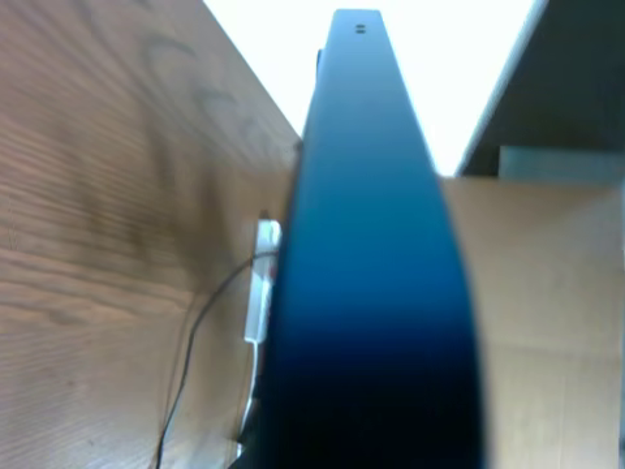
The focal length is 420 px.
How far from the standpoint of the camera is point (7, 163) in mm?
277

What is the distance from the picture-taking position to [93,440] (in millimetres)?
378

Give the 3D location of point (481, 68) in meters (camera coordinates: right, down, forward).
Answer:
(0.234, -0.230, 0.568)

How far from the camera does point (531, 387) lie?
3.110 feet

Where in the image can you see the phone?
(374,262)

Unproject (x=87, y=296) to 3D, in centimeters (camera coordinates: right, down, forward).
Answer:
(-18.1, 5.0, 35.6)

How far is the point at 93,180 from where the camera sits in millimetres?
350

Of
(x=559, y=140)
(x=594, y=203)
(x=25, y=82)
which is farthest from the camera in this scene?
(x=559, y=140)

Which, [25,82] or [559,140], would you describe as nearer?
[25,82]

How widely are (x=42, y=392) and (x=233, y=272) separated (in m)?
0.338

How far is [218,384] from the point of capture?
62.4 centimetres

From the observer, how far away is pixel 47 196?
0.309 meters

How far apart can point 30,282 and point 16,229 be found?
0.038 m

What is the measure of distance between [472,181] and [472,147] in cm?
17.1

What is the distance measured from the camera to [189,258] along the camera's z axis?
1.682ft

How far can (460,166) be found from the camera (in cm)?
101.2

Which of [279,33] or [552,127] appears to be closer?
[279,33]

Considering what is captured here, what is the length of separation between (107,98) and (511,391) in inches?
39.23
